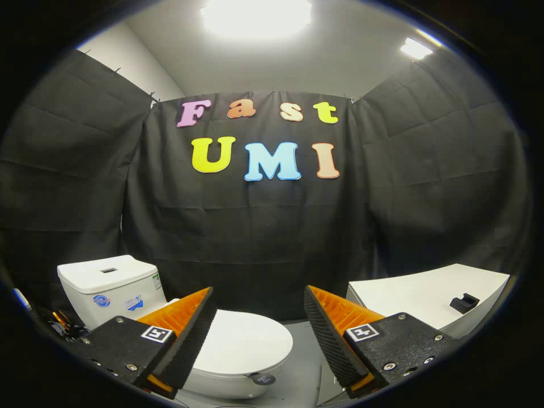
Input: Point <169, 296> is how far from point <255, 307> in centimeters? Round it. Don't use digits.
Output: Fifty-nine centimetres
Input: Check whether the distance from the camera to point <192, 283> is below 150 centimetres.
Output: Yep
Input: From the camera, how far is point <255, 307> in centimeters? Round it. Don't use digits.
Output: One hundred one centimetres
